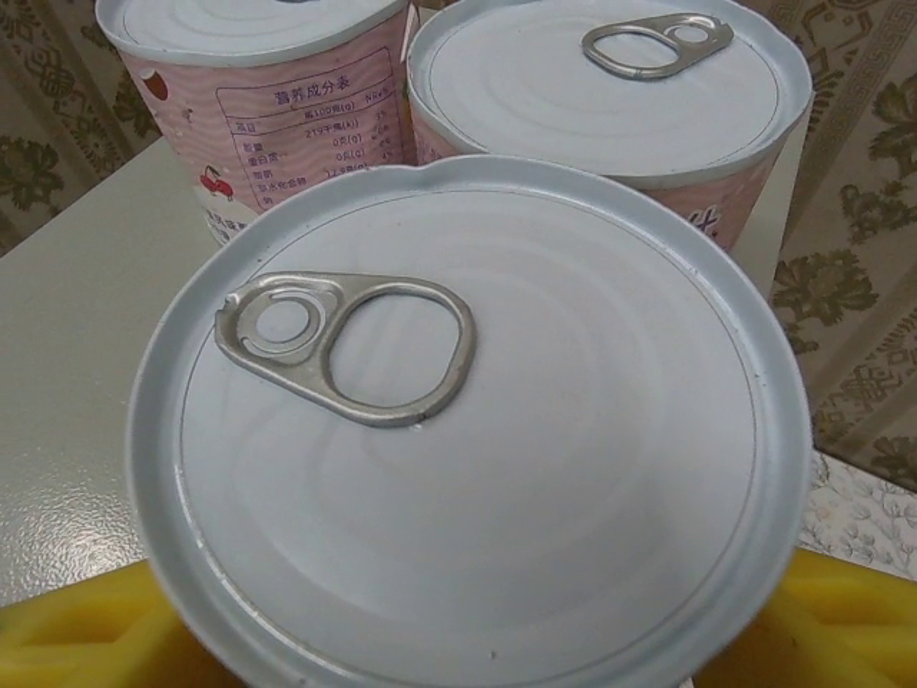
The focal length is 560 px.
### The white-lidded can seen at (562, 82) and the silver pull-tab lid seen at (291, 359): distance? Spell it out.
Seventy-six millimetres.

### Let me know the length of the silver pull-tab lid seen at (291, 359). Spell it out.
Twenty-nine millimetres.

